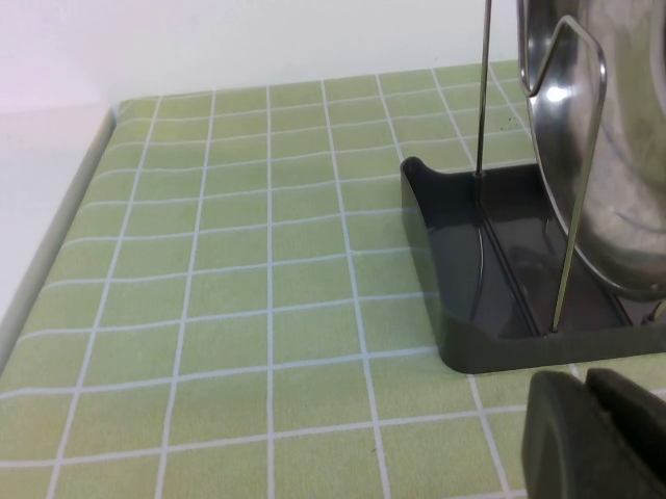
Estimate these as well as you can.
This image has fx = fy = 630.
Measured from the camera, pixel 402,373 is 32.3 centimeters away.
The estimated depth of the lid located at 614,135 from the camera is 34.2 centimeters.
As far as I can tell, the rack located at 447,270 is 38.3 centimeters from the camera.
The depth at pixel 62,442 is 30.8 centimeters.
The camera is separated from pixel 650,428 by 8.9 centimeters.
Of pixel 71,121 and pixel 382,283, the camera is closer to pixel 382,283.
Taking pixel 134,349 as the reference, pixel 56,60 is farther away by 24.1 centimeters.
